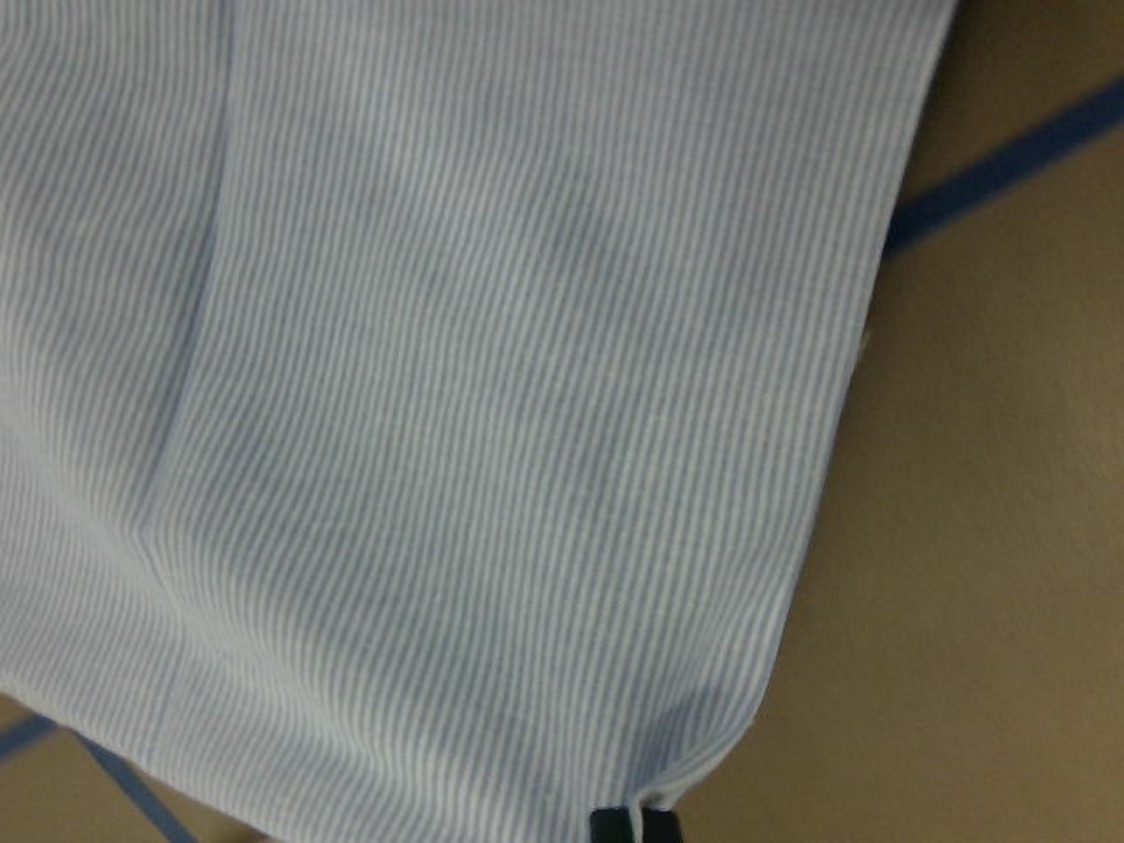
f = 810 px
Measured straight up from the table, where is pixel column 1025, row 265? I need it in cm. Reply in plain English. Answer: It's 0.0 cm up.
